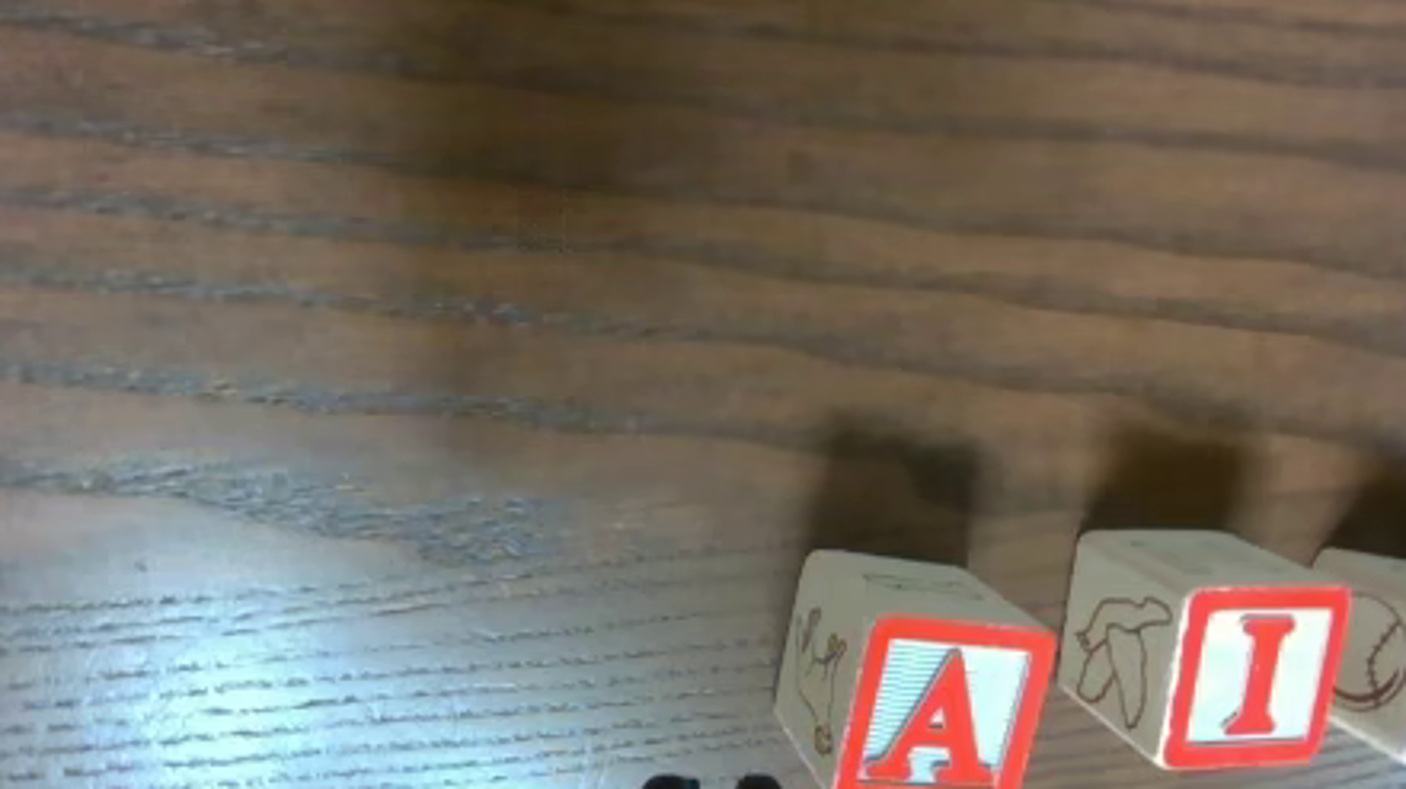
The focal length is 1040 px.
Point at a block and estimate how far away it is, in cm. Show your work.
Pixel: (912, 656)
Opposite edges: (785, 664), (1039, 715)
Size in pixels = sqrt((1039 - 785)^2 + (715 - 664)^2) = 259 px
Real size: about 3.9 cm
Depth = focal length * real size / size in pixels = 1040 * 3.9 / 259 = 15.7 cm
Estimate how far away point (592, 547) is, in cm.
16.3
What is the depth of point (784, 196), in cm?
15.7
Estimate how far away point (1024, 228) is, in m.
0.167
